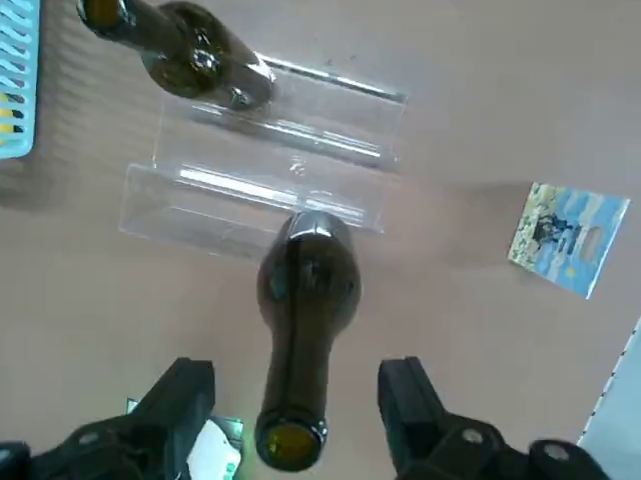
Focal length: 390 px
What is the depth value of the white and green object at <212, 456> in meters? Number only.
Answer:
0.652
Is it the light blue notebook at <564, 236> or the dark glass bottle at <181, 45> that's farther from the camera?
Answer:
light blue notebook
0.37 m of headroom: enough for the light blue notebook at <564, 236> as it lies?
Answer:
Yes
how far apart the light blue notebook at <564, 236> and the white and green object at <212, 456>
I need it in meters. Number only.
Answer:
0.639
